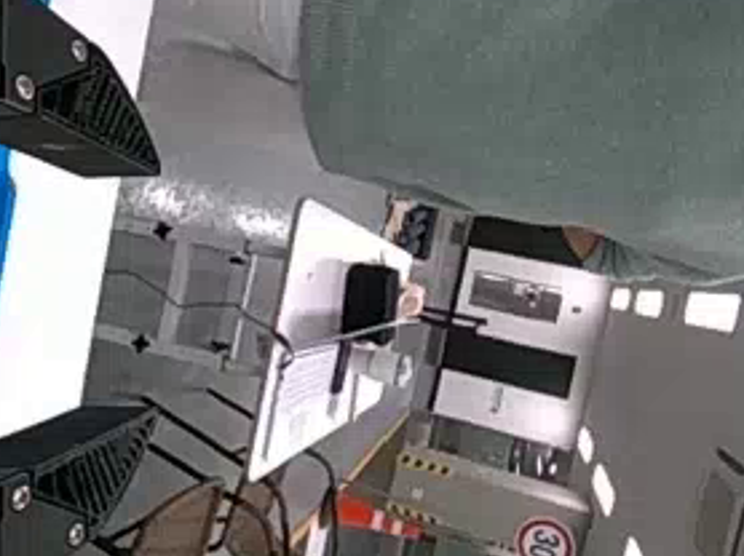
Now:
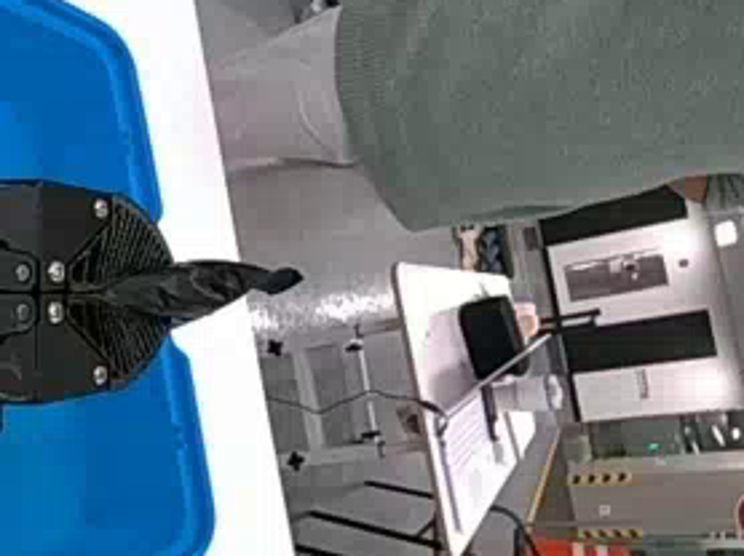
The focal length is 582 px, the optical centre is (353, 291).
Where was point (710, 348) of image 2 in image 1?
[564, 391]
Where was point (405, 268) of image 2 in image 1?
[312, 206]
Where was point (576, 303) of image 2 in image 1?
[472, 307]
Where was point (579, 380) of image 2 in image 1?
[445, 376]
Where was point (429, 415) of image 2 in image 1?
[278, 347]
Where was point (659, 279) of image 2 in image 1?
[550, 315]
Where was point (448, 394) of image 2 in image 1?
[304, 335]
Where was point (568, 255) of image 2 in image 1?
[484, 262]
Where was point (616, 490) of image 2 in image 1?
[435, 480]
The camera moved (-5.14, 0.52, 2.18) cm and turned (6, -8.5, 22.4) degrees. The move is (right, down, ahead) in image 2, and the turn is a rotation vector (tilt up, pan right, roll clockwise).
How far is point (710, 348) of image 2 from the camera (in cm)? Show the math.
Same point in image 1: (564, 391)
Lens distortion: small
With the camera's turn undone = (564, 391) rotated by (-6, 8.5, -22.4) degrees = (708, 349)
Disparity in x = 708 - 710 = -2 px, too small to triangulate
Depth by eye ≈ 822.5 cm
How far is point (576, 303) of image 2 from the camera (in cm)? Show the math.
Same point in image 1: (472, 307)
Lens distortion: small
With the camera's turn undone = (472, 307) rotated by (-6, 8.5, -22.4) degrees = (573, 303)
Disparity in x = 573 - 576 = -3 px, too small to triangulate
Depth by eye ≈ 910.0 cm
